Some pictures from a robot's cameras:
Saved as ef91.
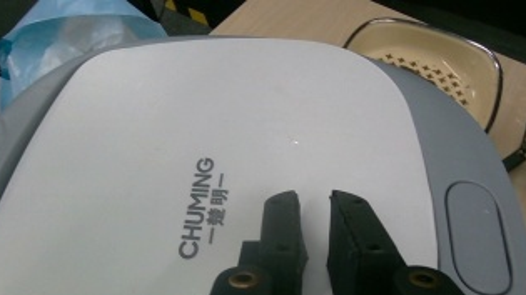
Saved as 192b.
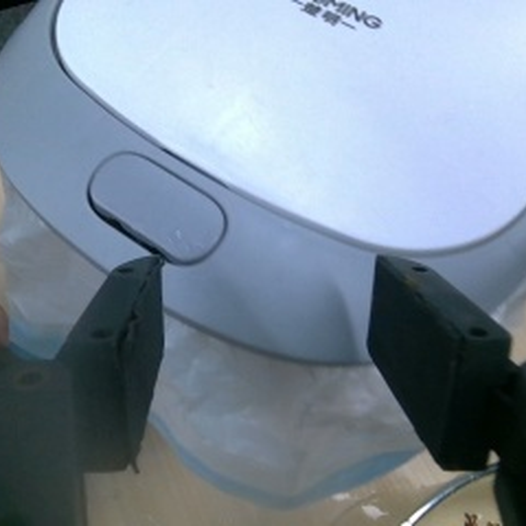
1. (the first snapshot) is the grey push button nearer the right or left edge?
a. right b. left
a
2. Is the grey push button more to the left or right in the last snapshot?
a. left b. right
a
